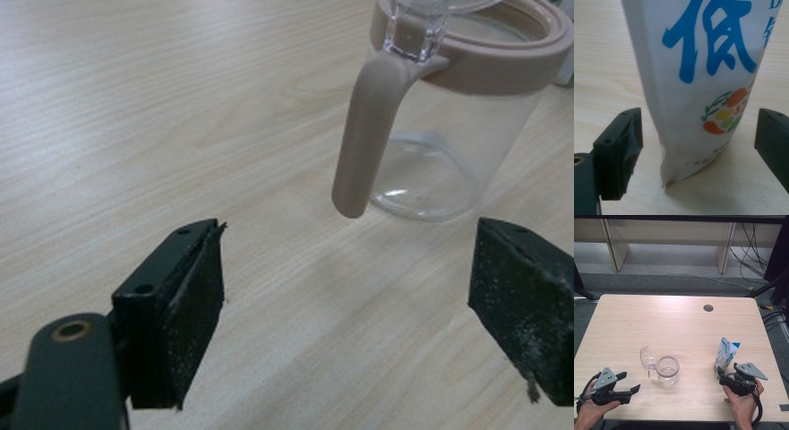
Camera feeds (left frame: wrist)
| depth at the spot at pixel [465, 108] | 146mm. |
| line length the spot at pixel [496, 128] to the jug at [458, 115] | 19mm. |
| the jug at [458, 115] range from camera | 150mm. |
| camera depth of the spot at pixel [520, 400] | 140mm. |
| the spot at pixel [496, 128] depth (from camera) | 154mm. |
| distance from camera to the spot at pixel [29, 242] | 183mm. |
